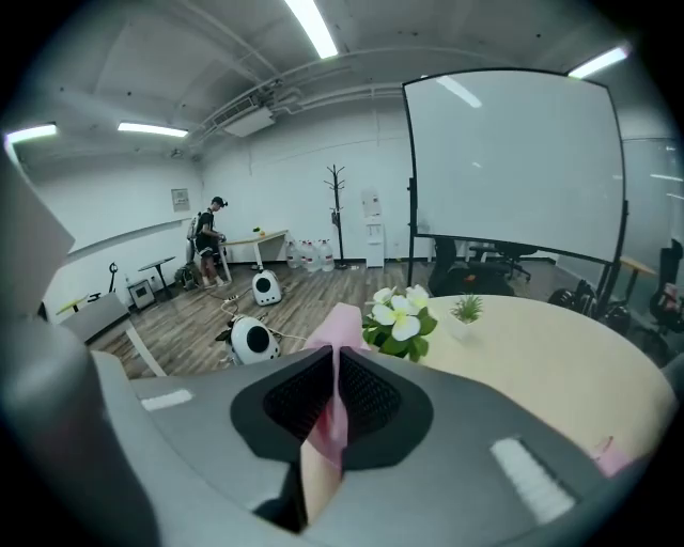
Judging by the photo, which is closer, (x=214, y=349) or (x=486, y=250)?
(x=486, y=250)

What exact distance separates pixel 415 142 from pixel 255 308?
2.152m

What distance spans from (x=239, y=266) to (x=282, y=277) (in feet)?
5.359

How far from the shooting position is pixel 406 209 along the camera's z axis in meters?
2.425

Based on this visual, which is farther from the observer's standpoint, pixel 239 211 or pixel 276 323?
pixel 239 211

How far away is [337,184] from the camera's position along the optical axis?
8.123ft

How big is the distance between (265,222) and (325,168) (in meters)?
1.614

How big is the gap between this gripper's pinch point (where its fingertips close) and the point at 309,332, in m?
1.399

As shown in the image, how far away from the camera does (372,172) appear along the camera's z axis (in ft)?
7.789

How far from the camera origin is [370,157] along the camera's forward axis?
2.309 meters

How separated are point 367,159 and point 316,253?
1.807 m

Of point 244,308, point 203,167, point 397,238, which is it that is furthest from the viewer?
point 203,167

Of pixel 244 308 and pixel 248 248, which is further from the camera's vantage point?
pixel 248 248

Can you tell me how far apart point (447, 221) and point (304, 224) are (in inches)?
100.72

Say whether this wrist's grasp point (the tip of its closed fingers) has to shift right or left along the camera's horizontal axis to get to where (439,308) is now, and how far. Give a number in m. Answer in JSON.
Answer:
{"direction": "right", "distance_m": 0.269}

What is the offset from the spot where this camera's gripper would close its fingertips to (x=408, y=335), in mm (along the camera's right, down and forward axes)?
(81, 19, 51)

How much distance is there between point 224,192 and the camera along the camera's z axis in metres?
3.182

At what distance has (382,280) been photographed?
7.196ft

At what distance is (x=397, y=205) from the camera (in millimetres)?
2439

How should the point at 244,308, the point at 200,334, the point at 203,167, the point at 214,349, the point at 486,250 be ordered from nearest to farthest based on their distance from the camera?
the point at 486,250 < the point at 214,349 < the point at 200,334 < the point at 244,308 < the point at 203,167

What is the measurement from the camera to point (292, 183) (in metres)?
2.745

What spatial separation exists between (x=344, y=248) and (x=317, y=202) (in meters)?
0.945

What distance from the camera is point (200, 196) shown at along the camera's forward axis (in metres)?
3.335

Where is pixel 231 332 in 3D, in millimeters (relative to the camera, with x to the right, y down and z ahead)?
(-716, 427, 922)

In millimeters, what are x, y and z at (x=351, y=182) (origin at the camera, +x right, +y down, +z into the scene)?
(203, -1442, 2497)

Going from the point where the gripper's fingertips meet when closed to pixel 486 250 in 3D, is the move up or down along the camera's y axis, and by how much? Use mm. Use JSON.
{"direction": "up", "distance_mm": 207}

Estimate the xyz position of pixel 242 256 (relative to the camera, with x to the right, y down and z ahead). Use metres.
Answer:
(-2.321, -0.285, 3.543)
